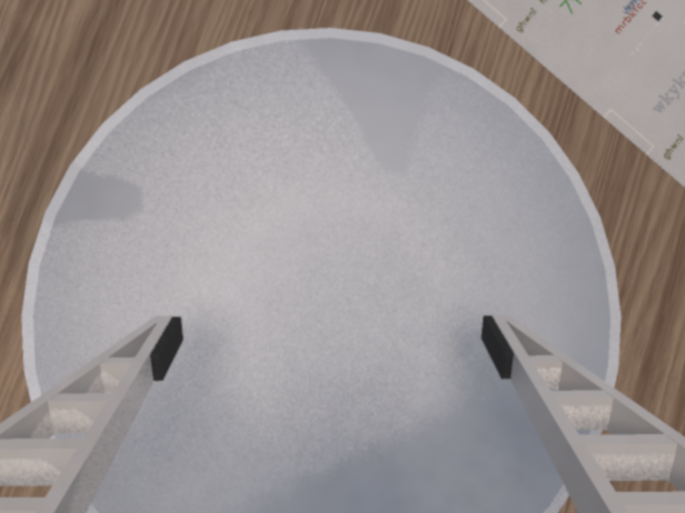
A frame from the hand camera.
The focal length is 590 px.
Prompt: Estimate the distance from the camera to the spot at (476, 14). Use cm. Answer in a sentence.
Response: It's 21.3 cm away.

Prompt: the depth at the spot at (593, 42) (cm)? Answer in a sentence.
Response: The camera is 21.4 cm from the spot at (593, 42).

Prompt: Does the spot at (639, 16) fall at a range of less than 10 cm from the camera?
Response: No.

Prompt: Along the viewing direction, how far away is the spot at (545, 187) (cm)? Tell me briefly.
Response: 17.8 cm, roughly.

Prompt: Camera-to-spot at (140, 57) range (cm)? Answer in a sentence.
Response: The depth is 20.6 cm.

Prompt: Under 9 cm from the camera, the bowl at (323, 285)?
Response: No.

